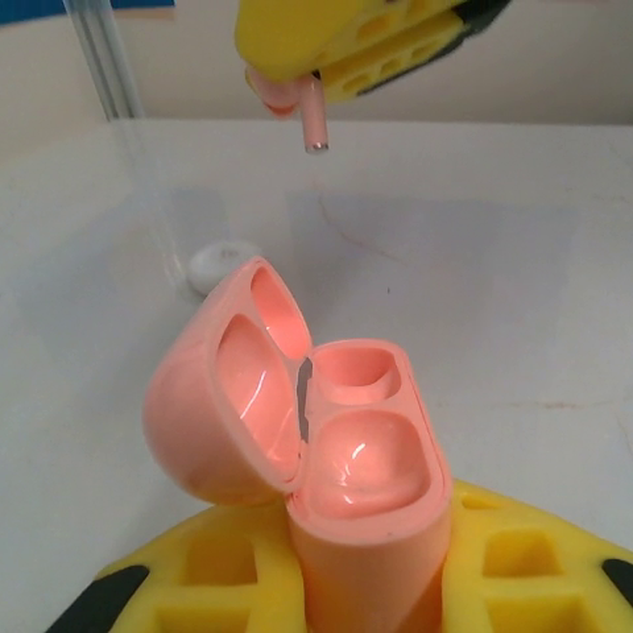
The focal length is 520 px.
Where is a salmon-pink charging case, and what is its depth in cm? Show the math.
Pixel: (364, 488)
Endpoints: (196, 315), (438, 577)
Size in pixels = √((438 - 196)² + (577 - 315)²) = 357 px
Actual size ≈ 4.5 cm
Depth = focal length × actual size / size in pixels = 520 × 4.5 / 357 = 6.6 cm
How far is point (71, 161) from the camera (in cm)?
57.5
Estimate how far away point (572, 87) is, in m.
0.59
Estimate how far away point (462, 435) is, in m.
0.22
